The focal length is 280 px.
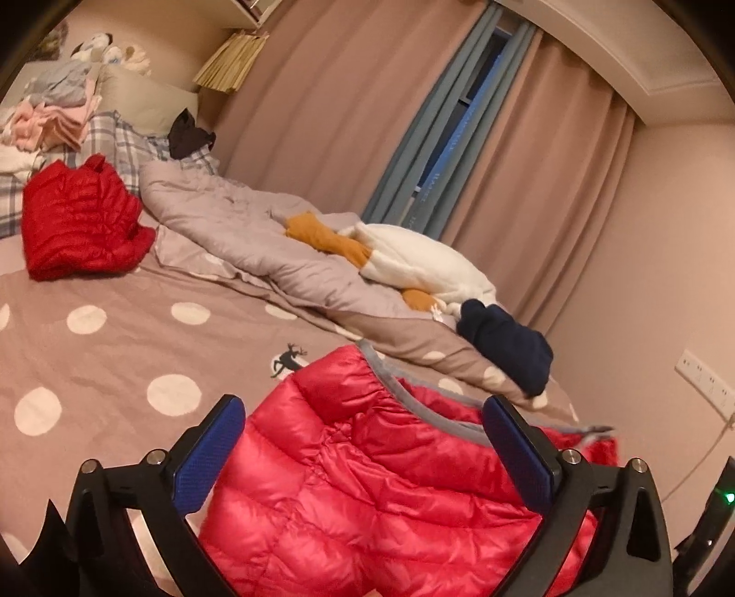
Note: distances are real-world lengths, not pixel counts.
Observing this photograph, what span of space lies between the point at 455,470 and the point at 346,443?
77mm

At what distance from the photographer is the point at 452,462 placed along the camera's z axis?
6.52 inches

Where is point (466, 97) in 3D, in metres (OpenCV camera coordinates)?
(0.511, -1.113, 1.056)

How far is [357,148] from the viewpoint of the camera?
1164mm

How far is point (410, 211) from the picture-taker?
1.270m

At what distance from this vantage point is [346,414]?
17.7cm

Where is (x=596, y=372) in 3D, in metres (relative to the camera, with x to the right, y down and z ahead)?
(1.052, 0.252, 0.958)

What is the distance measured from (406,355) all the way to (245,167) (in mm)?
1253

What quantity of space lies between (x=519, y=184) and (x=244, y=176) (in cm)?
136.7

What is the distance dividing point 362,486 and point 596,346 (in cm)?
138.1

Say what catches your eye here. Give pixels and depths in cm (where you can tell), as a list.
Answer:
- folded red jacket [78,221]
- dark navy garment [506,345]: 63.9 cm
- pink puffer jacket [368,482]: 16.6 cm
- rumpled grey quilt [239,225]: 69.7 cm
- bed [115,349]
- checked pillow [124,138]

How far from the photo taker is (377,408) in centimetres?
17.7

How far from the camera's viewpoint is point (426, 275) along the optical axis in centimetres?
74.5

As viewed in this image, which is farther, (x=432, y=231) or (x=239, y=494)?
(x=432, y=231)

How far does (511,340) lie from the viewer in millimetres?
644

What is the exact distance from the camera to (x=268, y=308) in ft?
1.687

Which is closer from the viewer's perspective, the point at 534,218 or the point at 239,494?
the point at 239,494

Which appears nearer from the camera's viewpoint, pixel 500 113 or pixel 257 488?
pixel 257 488
